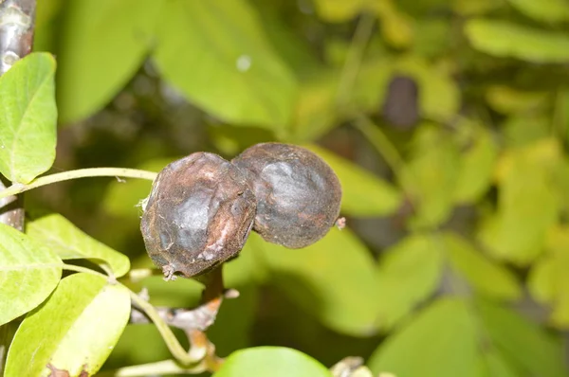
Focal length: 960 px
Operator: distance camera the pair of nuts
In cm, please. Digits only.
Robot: 25.2
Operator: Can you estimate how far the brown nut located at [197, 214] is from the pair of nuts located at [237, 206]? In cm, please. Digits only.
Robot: 1.1
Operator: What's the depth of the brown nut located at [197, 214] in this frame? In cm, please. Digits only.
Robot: 24.7
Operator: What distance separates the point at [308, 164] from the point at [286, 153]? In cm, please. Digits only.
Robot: 0.7
